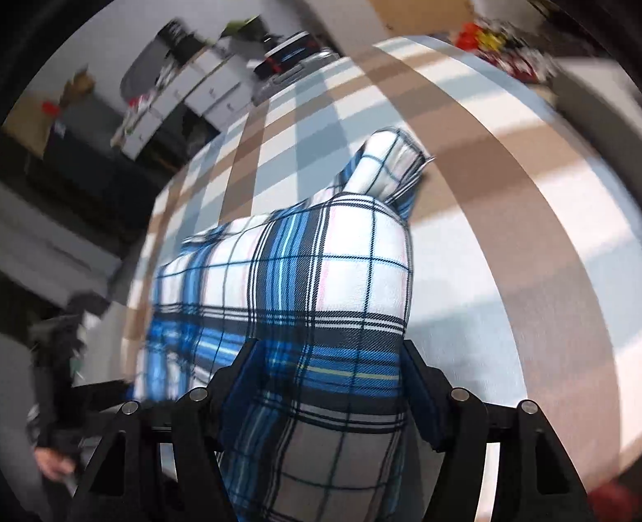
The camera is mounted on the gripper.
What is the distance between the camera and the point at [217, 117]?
47.4 inches
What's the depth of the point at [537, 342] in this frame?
3.5 inches
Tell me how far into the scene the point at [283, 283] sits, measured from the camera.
5.3 inches
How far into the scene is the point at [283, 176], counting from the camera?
10.6 inches
